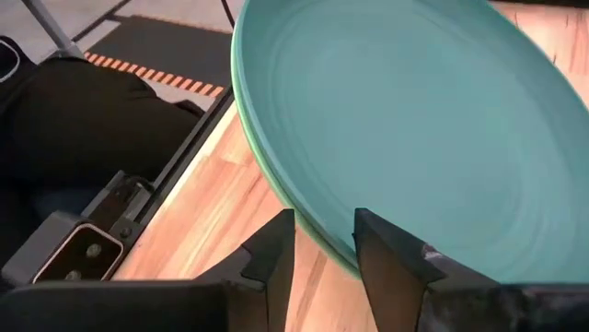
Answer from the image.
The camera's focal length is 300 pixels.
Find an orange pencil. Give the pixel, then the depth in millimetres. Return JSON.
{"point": null, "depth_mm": null}
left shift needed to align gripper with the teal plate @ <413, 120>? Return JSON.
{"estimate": false}
